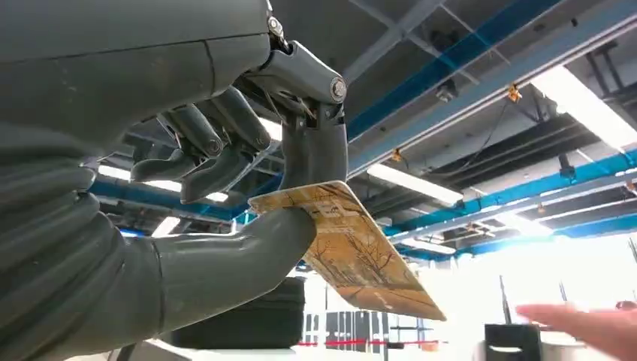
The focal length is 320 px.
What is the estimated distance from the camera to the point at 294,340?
0.512 m

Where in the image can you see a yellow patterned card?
(353, 252)
